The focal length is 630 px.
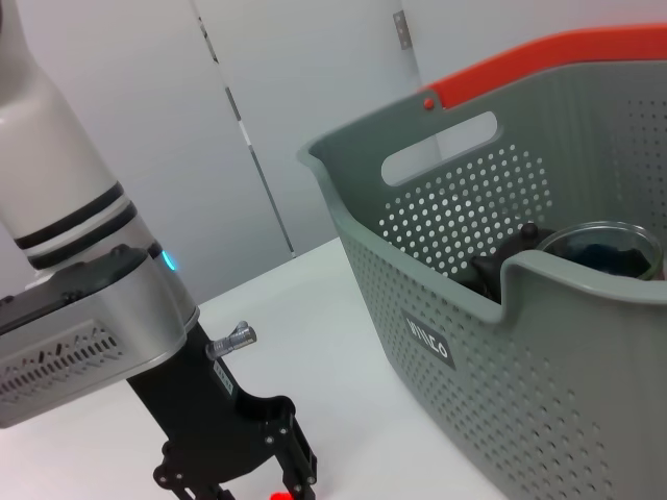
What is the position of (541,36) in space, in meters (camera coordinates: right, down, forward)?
(0.179, -0.192, 0.565)

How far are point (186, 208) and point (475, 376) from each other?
2.004ft

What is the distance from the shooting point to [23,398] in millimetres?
301

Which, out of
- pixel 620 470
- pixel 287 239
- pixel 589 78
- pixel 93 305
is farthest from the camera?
pixel 287 239

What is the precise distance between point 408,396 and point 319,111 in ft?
1.561

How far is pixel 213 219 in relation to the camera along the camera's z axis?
86.6 cm

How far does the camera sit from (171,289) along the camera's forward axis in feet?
1.039

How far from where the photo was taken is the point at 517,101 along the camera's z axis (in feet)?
1.732

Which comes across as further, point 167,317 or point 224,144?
point 224,144

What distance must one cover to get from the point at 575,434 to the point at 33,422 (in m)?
0.568

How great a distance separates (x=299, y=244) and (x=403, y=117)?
1.406 feet

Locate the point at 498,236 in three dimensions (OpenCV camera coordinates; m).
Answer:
(0.142, -0.015, 0.564)

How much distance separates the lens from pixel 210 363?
341mm

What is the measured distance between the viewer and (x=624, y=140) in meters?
0.501

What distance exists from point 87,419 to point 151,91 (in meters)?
0.401

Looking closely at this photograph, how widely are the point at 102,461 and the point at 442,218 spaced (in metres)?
0.358

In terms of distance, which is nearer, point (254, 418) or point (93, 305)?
point (93, 305)

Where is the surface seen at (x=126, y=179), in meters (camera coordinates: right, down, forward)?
(-0.275, -0.095, 0.819)

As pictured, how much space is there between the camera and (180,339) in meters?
0.309

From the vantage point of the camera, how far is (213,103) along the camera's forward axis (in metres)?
0.811

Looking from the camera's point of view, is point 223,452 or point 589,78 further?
point 589,78

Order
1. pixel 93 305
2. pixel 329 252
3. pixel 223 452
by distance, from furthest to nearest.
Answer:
pixel 329 252 > pixel 223 452 > pixel 93 305

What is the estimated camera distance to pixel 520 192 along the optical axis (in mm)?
557
